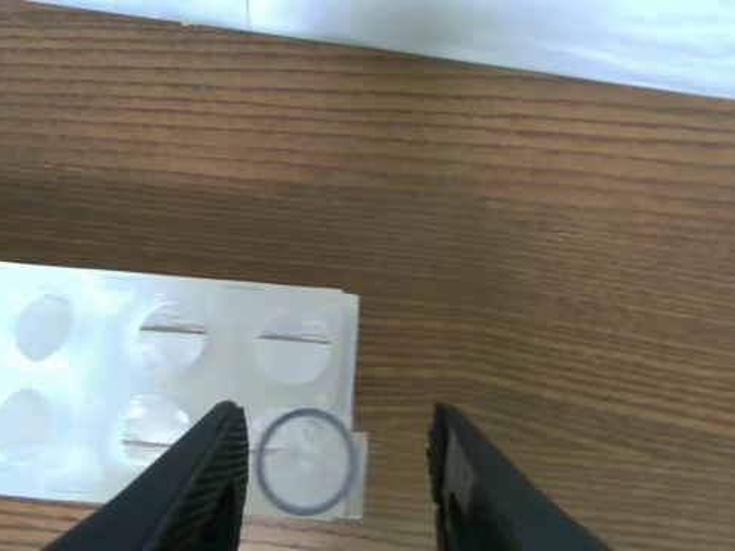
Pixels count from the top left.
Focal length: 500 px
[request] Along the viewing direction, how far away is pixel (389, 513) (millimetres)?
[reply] Roughly 67 mm.
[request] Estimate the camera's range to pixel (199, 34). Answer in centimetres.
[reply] Roughly 24.2 cm.
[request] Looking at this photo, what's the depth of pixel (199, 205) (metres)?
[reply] Roughly 0.221 m.
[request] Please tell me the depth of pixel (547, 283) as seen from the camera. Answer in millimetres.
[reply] Roughly 235 mm.
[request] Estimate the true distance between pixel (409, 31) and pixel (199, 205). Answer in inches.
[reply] Roughly 5.2 in.
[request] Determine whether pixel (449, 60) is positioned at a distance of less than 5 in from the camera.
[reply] No.
